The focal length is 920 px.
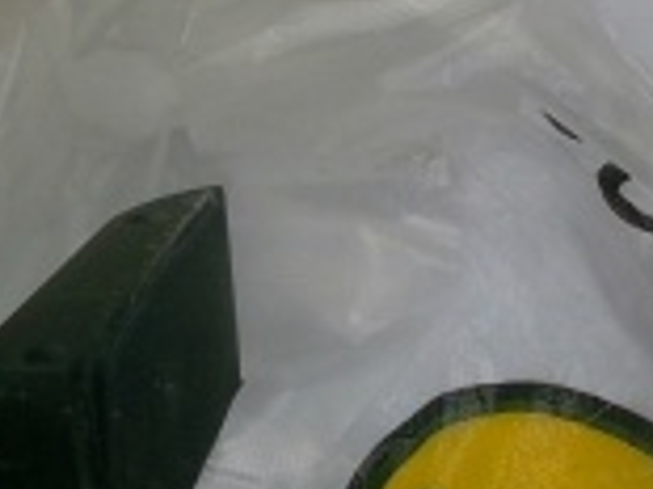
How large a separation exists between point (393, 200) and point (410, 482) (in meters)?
0.06

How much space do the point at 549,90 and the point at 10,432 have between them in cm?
14.9

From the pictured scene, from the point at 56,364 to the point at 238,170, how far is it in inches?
5.29

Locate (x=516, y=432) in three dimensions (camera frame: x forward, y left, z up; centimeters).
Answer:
(17.7, -3.7, -3.7)

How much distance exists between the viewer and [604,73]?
19.6 centimetres

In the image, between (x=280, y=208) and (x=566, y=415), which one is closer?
(x=566, y=415)

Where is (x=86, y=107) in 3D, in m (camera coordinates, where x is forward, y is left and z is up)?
(0.168, 0.041, 0.024)

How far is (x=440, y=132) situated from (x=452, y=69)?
0.048 ft

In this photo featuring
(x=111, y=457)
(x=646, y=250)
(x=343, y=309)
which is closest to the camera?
(x=111, y=457)

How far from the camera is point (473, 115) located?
19.7 cm

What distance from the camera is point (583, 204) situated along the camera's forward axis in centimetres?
18.4

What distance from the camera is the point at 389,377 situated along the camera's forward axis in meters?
0.19

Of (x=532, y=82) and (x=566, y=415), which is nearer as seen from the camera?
(x=566, y=415)

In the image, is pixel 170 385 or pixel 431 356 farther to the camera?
pixel 431 356

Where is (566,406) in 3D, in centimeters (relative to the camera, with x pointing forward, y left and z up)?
(17.5, -4.7, -3.2)

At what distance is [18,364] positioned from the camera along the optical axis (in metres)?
0.07

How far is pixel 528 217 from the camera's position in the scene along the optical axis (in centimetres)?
19.0

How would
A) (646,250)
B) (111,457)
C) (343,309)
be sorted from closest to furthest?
1. (111,457)
2. (646,250)
3. (343,309)

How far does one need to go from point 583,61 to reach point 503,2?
2.2 centimetres

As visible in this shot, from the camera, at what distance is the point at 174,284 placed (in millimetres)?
89

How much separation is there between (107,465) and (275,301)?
0.13 m

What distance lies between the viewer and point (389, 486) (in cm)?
18.1

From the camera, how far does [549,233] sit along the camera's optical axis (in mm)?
187
